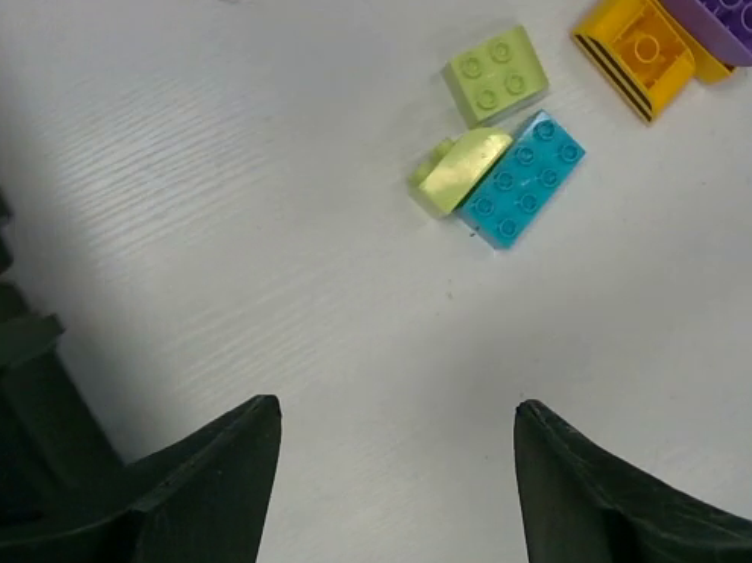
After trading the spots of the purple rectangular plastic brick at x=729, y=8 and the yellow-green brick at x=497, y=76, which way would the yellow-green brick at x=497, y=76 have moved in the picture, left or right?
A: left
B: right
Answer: B
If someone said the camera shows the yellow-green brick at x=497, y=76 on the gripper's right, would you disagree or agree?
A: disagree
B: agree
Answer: B
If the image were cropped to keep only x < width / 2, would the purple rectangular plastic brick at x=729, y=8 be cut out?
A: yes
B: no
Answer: A
